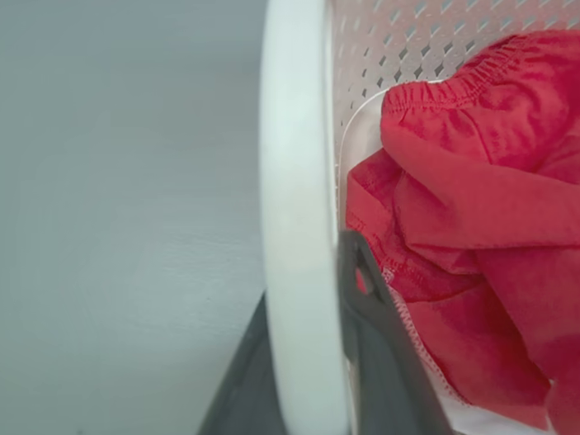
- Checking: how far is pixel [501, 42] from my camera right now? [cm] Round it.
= 19
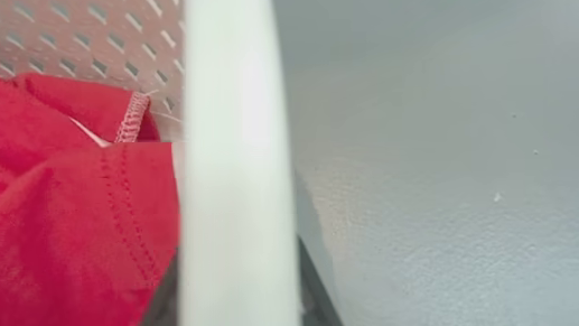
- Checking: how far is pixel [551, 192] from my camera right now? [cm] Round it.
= 20
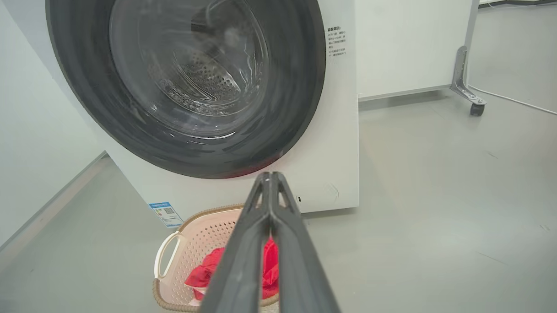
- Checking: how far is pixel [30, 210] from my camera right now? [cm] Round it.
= 92
